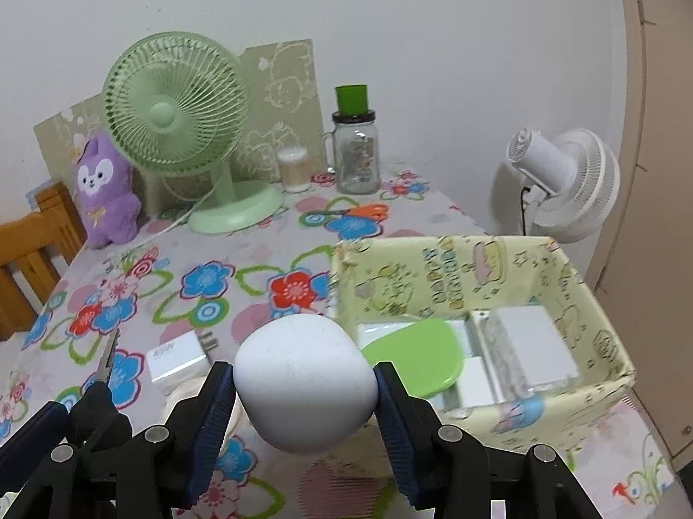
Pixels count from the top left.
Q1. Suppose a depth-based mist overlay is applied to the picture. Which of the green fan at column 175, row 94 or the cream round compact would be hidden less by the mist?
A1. the cream round compact

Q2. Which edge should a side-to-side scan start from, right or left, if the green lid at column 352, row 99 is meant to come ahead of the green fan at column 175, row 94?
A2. right

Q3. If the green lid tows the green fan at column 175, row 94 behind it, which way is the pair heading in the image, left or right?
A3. right

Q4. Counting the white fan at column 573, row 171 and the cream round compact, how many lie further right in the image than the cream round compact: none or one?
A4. one

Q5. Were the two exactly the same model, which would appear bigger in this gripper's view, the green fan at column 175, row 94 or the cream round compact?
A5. the cream round compact

